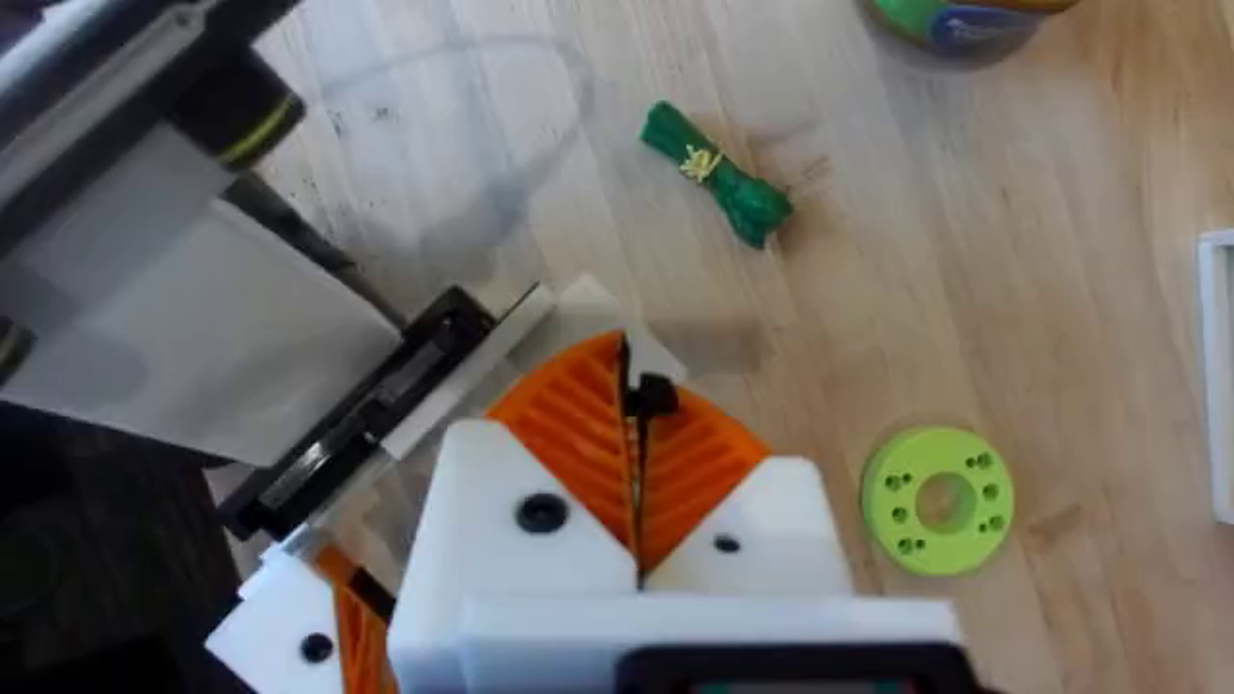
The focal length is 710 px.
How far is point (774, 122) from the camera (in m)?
0.425
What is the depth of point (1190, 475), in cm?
45.0
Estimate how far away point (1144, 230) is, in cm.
44.5
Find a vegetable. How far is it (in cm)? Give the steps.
Pixel: (714, 172)
Edges: (644, 123), (777, 228)
Span in the image = sqrt((777 - 644)^2 + (228 - 123)^2) = 169 px
True span: about 9.6 cm
Depth = focal length * true span / span in the image = 710 * 9.6 / 169 = 40.3 cm
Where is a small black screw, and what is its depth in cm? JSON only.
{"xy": [648, 401], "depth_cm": 17.9}
